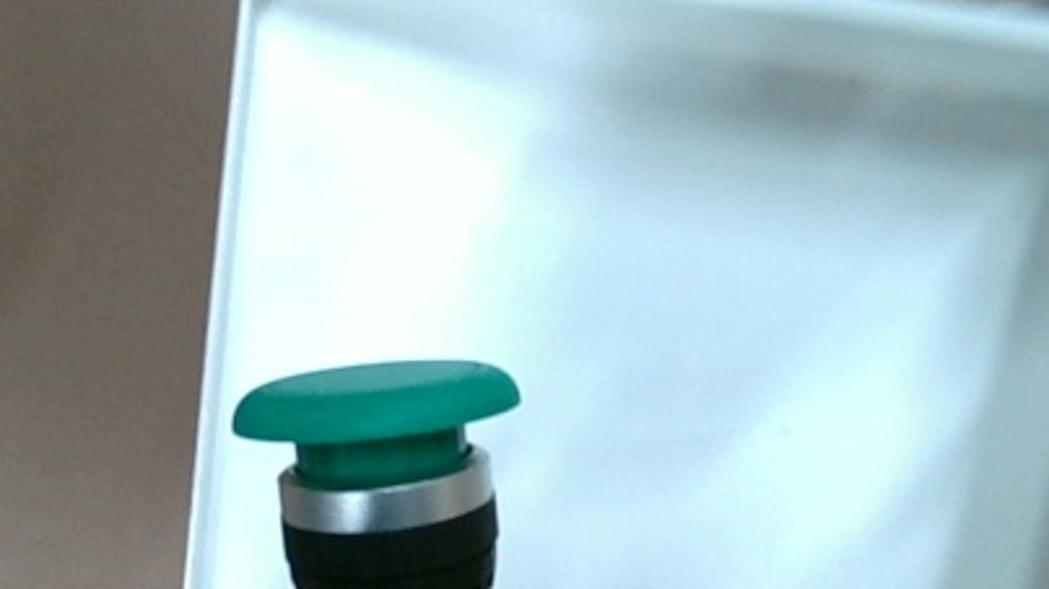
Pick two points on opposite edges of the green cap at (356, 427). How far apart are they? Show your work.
True size: about 3.1 cm
Endpoints: (254, 438), (497, 414)
Size in the image = sqrt((497 - 254)^2 + (438 - 414)^2) = 244 px
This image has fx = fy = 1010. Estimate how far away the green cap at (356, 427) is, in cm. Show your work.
Distance from the camera = focal length * true size / size in the image = 1010 * 3.1 / 244 = 12.8 cm
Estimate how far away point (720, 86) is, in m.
0.271
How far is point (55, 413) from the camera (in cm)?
32.2
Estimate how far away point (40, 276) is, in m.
0.314
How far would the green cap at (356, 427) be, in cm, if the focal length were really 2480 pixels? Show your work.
Distance from the camera = focal length * true size / size in the image = 2480 * 3.1 / 244 = 31.5 cm
